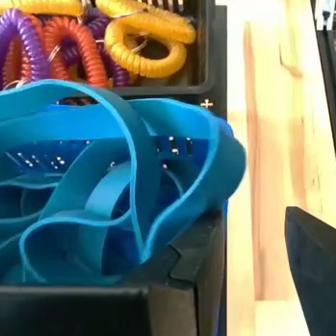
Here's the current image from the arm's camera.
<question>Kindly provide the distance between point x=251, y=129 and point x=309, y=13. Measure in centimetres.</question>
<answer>18.2 cm</answer>
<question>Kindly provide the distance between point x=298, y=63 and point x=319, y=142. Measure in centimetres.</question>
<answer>10.4 cm</answer>
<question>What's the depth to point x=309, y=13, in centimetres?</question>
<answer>37.5 cm</answer>
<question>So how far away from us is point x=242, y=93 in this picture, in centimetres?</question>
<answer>35.4 cm</answer>
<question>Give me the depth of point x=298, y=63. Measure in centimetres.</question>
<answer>35.2 cm</answer>
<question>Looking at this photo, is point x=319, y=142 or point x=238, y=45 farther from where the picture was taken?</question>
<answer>point x=238, y=45</answer>
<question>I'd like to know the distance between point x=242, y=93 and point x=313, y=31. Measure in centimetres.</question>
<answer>12.8 cm</answer>
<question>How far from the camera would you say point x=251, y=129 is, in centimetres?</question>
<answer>34.0 cm</answer>
